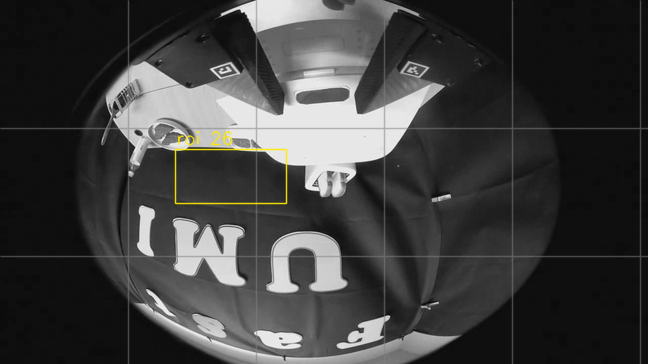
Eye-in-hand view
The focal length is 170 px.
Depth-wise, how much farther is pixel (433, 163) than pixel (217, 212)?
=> about 172 mm
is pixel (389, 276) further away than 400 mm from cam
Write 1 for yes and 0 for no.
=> 1
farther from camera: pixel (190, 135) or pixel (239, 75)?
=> pixel (190, 135)
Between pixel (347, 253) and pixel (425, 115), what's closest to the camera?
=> pixel (347, 253)
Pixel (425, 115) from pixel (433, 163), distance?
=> about 325 mm
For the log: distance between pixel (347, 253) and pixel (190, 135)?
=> about 844 mm
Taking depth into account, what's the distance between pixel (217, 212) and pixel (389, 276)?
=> about 828 mm
